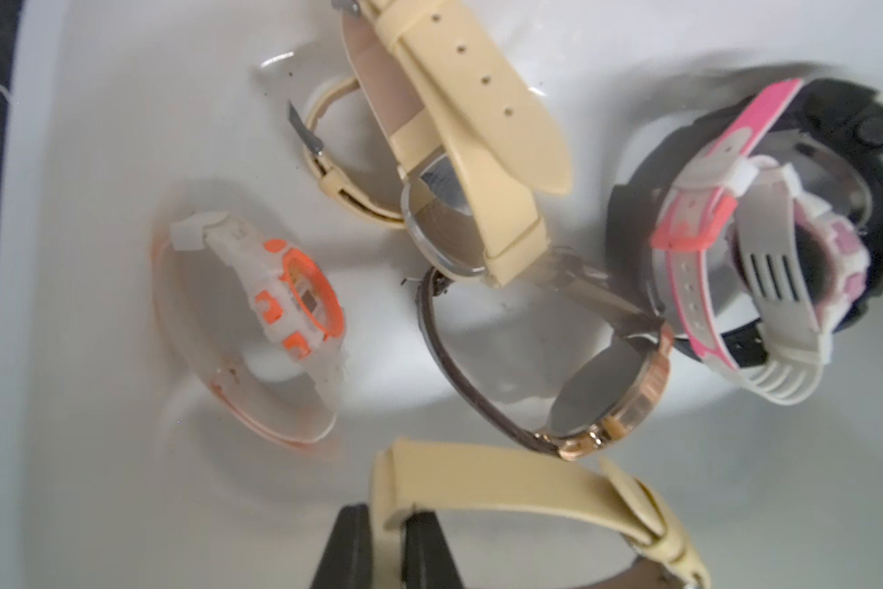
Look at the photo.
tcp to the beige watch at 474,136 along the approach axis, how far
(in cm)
2.7 centimetres.
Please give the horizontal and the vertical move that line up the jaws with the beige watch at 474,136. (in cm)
1.6 centimetres to the right, then 7.1 centimetres up.
